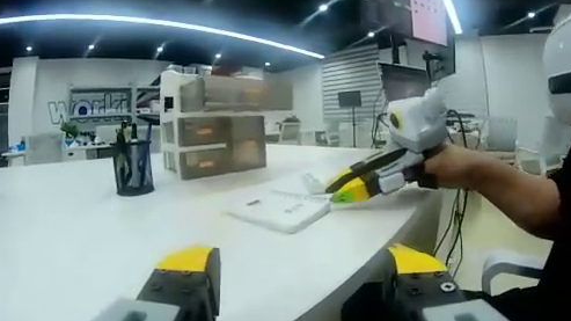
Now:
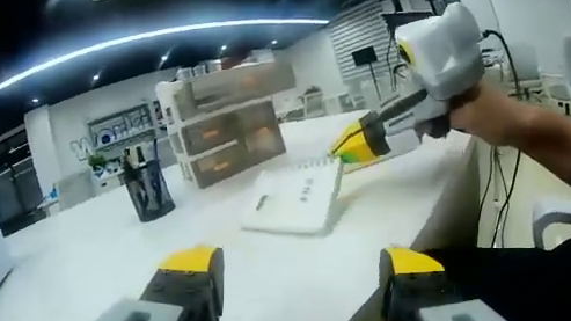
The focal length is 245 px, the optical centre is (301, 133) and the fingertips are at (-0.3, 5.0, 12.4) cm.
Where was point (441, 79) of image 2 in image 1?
[421, 136]
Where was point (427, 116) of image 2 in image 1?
[409, 164]
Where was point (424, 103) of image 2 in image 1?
[406, 156]
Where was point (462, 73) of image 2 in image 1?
[434, 134]
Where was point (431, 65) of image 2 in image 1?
[414, 127]
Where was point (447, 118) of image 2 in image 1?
[423, 166]
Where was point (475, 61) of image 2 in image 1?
[442, 128]
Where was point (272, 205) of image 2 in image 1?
[257, 212]
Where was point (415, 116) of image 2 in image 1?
[400, 164]
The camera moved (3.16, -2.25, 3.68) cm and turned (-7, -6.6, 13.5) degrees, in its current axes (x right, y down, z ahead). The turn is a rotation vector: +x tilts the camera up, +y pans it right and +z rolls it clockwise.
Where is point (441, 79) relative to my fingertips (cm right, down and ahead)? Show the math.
In image 1: (421, 136)
Lens distortion: too large to triangulate
Depth by eye: about 18.0 cm
Right of the camera: about 11.9 cm
Down from the camera: about -4.6 cm
From the fingertips = (right, down, depth) - fingertips = (11.9, -4.6, 18.0) - (-0.3, 5.0, 12.4) = (12.2, -9.6, 5.6) cm
Between the fingers? no
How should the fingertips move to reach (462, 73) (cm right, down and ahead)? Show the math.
In image 1: (434, 134)
Lens distortion: too large to triangulate
Depth by eye: about 17.4 cm
Right of the camera: about 13.9 cm
Down from the camera: about -5.2 cm
From the fingertips = (right, down, depth) - fingertips = (13.9, -5.2, 17.4) - (-0.3, 5.0, 12.4) = (14.2, -10.2, 5.0) cm
Between the fingers? no
